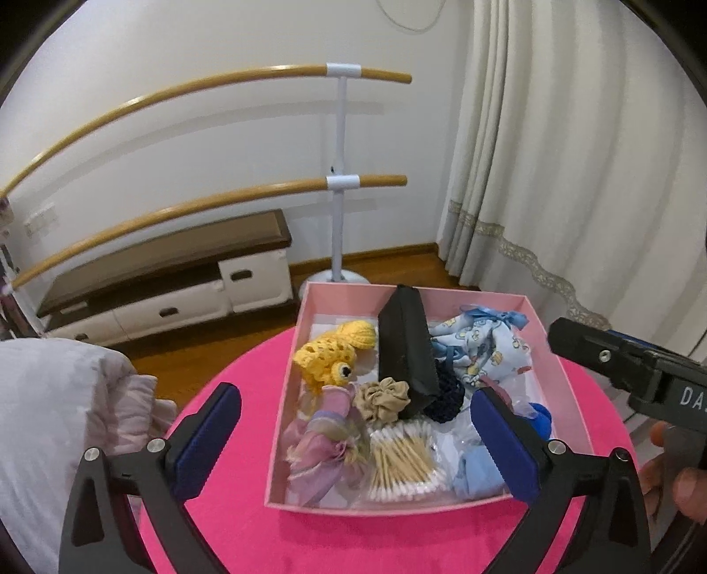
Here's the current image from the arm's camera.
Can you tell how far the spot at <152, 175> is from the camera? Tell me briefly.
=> Looks like 865 mm.
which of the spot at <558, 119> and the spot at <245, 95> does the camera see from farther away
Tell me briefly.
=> The spot at <245, 95>.
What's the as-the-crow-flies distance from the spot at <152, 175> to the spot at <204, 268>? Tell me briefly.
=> ~509 mm
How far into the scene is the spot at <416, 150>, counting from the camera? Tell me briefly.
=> About 1258 mm.
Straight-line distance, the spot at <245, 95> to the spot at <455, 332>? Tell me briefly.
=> About 1165 mm, straight-line.
